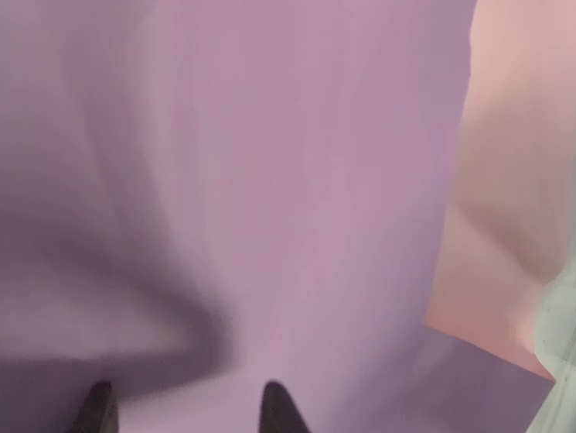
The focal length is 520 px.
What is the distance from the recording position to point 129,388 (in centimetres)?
11.4

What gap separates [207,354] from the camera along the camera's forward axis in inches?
5.02

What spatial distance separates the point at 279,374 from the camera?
14.7cm

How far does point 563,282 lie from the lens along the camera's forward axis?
374 mm

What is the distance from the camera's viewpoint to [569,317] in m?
0.404

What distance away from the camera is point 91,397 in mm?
89

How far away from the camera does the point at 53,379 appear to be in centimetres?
10.0
